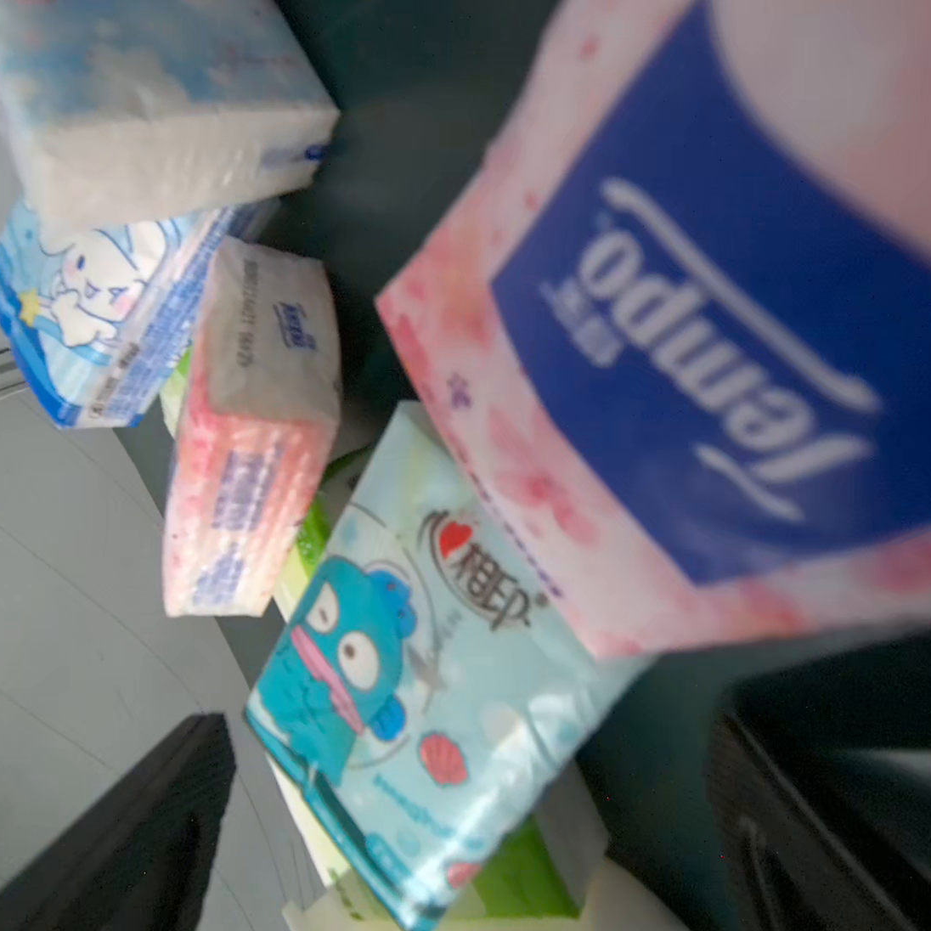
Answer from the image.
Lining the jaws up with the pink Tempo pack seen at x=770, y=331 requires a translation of 0.02 m right and 0.08 m up.
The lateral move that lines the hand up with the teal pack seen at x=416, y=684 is 0.01 m left.
